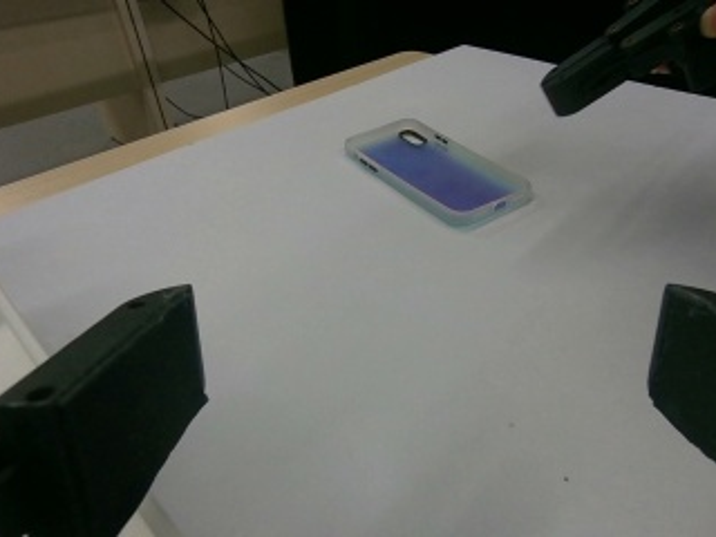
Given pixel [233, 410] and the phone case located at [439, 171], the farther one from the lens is the phone case located at [439, 171].
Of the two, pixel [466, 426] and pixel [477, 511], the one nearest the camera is pixel [477, 511].
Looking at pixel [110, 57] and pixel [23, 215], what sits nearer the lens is pixel [23, 215].
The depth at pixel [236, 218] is 35 cm.
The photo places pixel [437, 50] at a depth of 129 cm.
